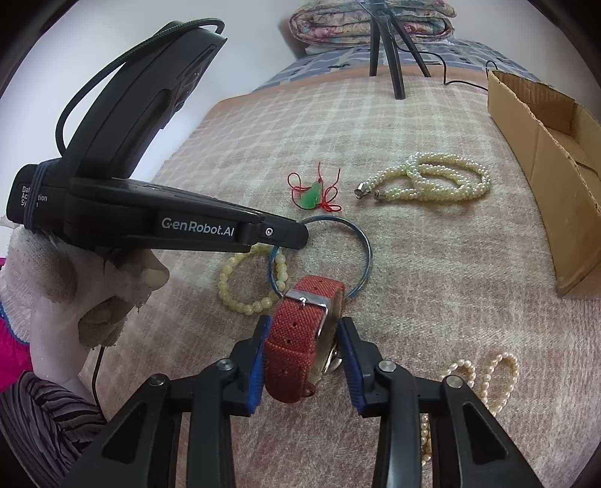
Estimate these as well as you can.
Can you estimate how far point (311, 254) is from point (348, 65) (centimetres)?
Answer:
60.4 centimetres
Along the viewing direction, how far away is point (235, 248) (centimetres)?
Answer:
10.2 centimetres
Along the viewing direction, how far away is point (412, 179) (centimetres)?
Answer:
15.2 centimetres
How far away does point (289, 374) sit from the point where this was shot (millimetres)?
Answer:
85 millimetres
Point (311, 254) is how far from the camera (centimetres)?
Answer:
16.3 centimetres
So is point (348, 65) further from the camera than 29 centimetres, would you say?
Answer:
yes
